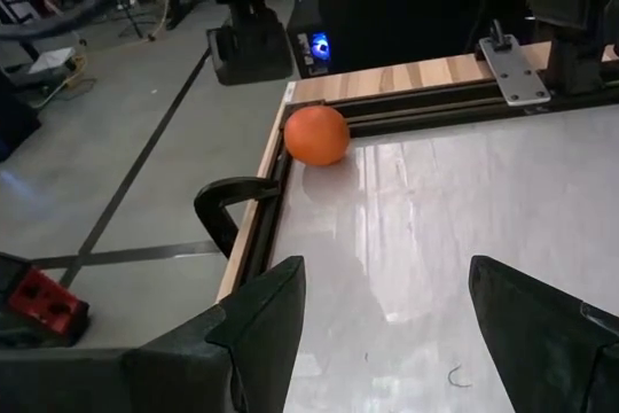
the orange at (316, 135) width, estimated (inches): 3
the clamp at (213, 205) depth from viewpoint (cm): 42
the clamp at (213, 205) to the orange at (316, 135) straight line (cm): 14
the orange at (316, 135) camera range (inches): 17
